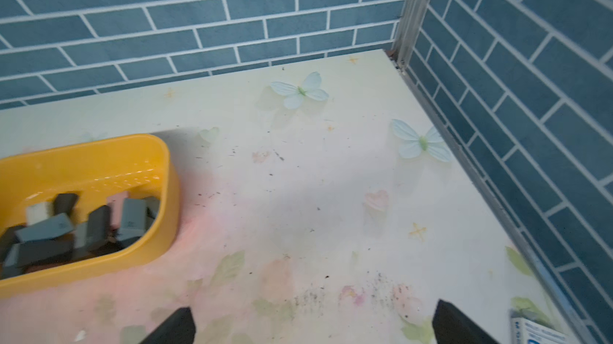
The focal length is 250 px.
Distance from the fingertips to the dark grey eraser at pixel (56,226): 38.9 centimeters.
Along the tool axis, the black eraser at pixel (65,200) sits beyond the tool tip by 23.0 centimeters.
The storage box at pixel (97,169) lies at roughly 36.5 centimeters from the camera.
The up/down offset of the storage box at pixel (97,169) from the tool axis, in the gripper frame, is 7.0 centimeters down.
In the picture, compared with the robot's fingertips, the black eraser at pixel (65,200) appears higher.
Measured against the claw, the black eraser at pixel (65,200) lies left.
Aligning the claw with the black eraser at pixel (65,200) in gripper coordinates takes 34.2 centimeters left and 9.8 centimeters down.
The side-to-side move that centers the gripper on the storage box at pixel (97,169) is 31.2 centimeters left.
